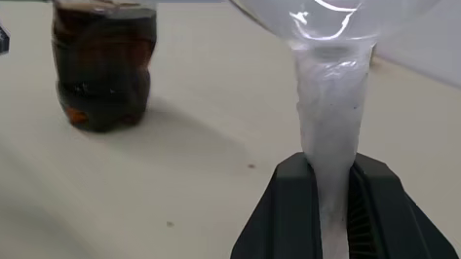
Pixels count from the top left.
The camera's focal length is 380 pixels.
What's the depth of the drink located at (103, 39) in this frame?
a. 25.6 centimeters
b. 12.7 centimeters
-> a.
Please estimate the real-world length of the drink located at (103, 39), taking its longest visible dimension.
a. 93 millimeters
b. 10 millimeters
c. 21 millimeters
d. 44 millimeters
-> a.
